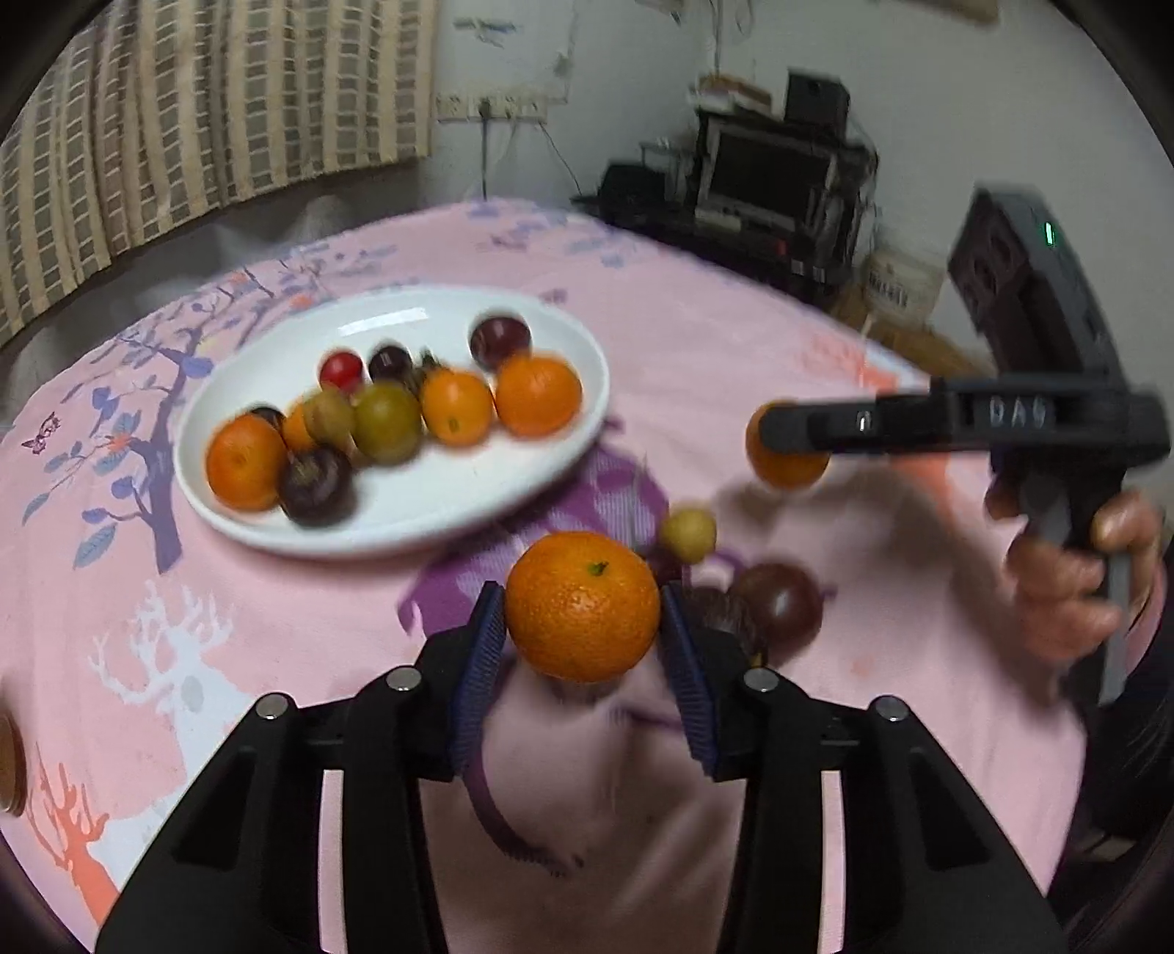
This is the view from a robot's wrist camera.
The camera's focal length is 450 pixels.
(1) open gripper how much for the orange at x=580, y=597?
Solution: To grasp the orange at x=580, y=597, the gripper must open about 40 millimeters.
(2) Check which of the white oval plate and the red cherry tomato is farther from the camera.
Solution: Of the two, the white oval plate and the red cherry tomato, the farther is the red cherry tomato.
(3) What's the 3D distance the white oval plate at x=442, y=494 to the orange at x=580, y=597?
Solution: Measured point to point, the white oval plate at x=442, y=494 and the orange at x=580, y=597 are 117 millimeters apart.
